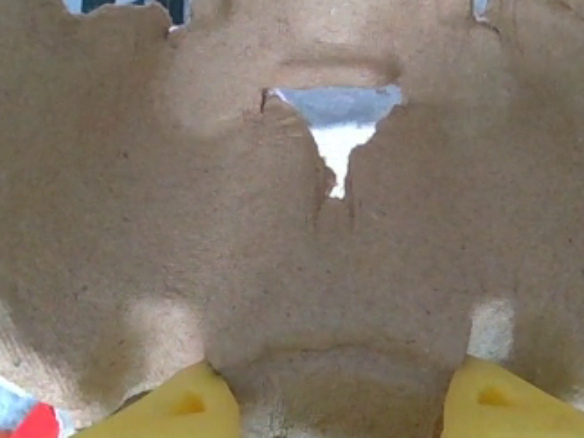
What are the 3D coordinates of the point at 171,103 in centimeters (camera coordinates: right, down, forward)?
(-1.9, -1.8, 10.8)

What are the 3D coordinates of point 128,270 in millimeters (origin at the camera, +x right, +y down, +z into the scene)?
(-22, 7, 97)

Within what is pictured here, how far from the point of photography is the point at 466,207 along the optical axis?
0.103m

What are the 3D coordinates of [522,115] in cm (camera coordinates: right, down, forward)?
(3.6, -1.6, 10.6)

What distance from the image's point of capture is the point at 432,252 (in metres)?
0.099

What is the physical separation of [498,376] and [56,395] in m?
0.055

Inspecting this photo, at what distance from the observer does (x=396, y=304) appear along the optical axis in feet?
0.310

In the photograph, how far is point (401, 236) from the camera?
10.1cm

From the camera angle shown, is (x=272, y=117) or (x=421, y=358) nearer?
(x=421, y=358)

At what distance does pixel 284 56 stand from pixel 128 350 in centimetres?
5.0

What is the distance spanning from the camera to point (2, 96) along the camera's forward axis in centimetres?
7.9

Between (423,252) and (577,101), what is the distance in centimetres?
3.0

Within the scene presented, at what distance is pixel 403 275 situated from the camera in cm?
9.7

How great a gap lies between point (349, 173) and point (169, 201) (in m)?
0.028

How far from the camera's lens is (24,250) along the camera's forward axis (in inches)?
3.45

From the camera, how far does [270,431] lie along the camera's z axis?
0.285 feet

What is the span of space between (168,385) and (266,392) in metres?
0.012

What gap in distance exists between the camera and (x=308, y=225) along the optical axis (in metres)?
0.103

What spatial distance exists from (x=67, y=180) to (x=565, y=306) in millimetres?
67

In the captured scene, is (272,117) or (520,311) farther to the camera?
(272,117)

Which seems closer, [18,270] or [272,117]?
[18,270]
